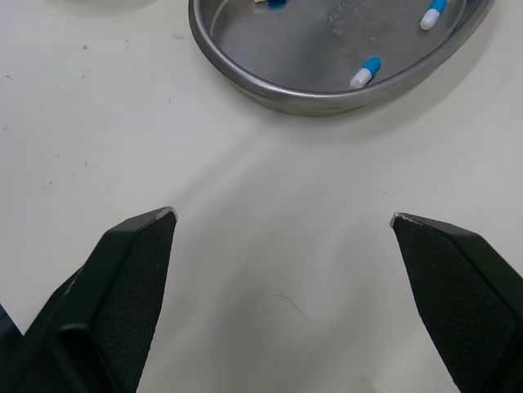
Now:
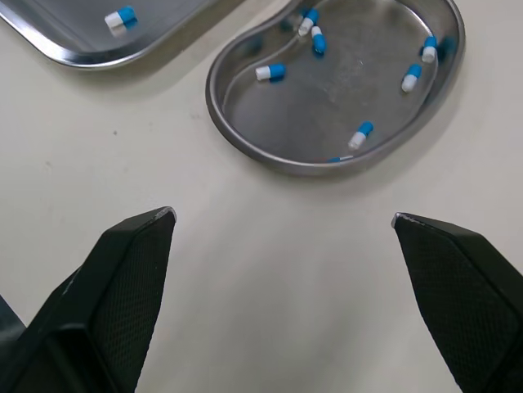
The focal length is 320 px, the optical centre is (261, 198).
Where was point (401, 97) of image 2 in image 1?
[418, 36]
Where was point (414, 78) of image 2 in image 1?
[437, 13]
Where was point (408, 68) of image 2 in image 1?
[431, 2]
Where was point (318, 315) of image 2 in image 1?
[296, 265]
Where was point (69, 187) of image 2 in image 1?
[28, 103]
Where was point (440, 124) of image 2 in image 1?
[459, 69]
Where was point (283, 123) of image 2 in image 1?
[279, 52]
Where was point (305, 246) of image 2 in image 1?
[289, 189]
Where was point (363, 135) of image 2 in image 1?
[368, 72]
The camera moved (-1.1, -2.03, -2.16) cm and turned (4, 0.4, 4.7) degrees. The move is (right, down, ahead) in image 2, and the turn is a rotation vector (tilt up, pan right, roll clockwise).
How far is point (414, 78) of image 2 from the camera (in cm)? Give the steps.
Same point in image 1: (437, 13)
Lens distortion: small
Without the rotation = (437, 13) rotated by (-4, -0.4, -4.7) degrees = (413, 29)
Disparity in y = 29 - 78 = -49 px
Pixels from centre = 29 - 198 = -169 px
Depth = (focal length * move down - pixels from centre * move ahead) / disparity = (320 * (-2.03) - (-169) * (-2.16)) / (-49) = (-649.6 - 365.04) / (-49) = -1014.64 / (-49) = 20.7 cm
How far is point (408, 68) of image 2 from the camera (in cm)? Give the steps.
Same point in image 1: (431, 2)
Lens distortion: small
Without the rotation = (431, 2) rotated by (-4, -0.4, -4.7) degrees = (406, 20)
Disparity in y = 20 - 68 = -48 px
Pixels from centre = 20 - 198 = -178 px
Depth = (focal length * move down - pixels from centre * move ahead) / disparity = (320 * (-2.03) - (-178) * (-2.16)) / (-48) = (-649.6 - 384.48) / (-48) = -1034.08 / (-48) = 21.5 cm
